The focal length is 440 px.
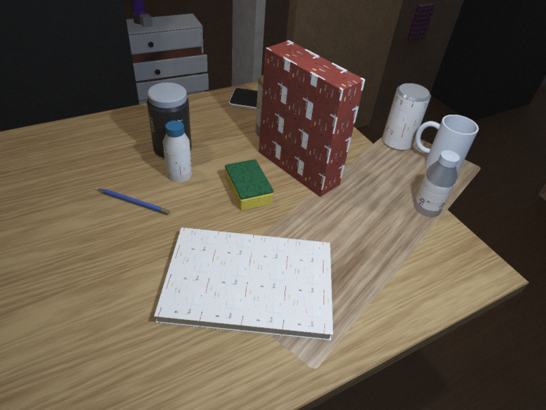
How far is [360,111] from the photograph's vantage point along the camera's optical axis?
8.299 ft

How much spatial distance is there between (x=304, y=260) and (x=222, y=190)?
0.702ft

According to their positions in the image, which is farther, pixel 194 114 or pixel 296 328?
pixel 194 114

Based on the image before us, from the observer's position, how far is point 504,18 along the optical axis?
2.38m

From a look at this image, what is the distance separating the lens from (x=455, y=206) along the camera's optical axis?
2172mm

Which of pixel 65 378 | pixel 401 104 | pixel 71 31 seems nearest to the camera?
pixel 65 378

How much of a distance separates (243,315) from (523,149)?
256.0 centimetres

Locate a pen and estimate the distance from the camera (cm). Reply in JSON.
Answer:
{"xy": [134, 201], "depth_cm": 73.3}

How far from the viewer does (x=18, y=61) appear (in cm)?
170.9

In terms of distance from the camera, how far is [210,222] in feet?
2.37

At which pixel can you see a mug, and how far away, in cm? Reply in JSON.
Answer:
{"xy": [449, 138], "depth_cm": 80.1}

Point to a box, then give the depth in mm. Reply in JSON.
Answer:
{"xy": [307, 115], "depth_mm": 716}

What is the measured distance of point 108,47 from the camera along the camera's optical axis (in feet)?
6.03

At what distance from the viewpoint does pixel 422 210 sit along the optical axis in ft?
2.52

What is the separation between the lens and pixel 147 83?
7.285 feet

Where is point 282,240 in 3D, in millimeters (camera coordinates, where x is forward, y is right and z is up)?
(684, 16, -55)

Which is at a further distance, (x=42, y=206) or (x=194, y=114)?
(x=194, y=114)

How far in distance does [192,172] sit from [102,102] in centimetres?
138.9

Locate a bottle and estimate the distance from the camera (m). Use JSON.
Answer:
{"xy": [437, 184], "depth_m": 0.722}

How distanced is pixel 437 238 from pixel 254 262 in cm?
31.7

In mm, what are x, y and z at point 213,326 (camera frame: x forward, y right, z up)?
(582, -80, -163)
